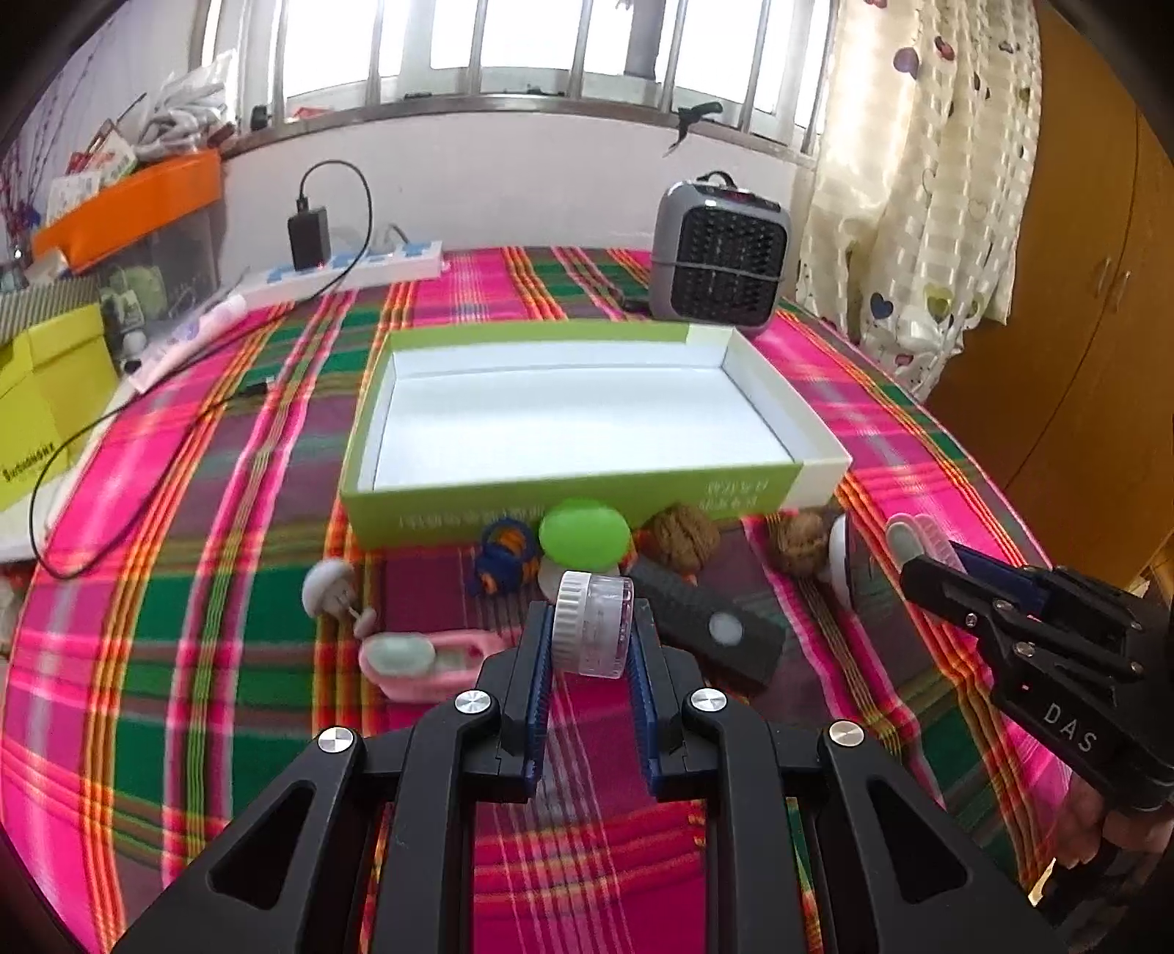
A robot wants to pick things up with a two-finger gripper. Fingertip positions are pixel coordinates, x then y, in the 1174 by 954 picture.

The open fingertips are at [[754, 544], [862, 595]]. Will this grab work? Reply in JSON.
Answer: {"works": true}

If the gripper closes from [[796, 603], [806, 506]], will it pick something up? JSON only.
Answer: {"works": false, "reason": "blocked"}

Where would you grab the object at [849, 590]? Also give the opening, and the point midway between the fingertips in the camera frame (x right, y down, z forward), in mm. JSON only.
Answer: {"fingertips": [[740, 549], [858, 568]], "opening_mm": 65, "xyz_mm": [100, 28, 192]}

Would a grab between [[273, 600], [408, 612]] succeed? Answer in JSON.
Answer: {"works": true}

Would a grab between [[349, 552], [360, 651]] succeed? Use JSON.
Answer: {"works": false, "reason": "blocked"}

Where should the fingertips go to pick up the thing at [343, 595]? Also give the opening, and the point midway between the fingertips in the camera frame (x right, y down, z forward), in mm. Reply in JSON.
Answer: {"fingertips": [[297, 583], [386, 619]], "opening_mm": 46, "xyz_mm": [-97, 40, 156]}

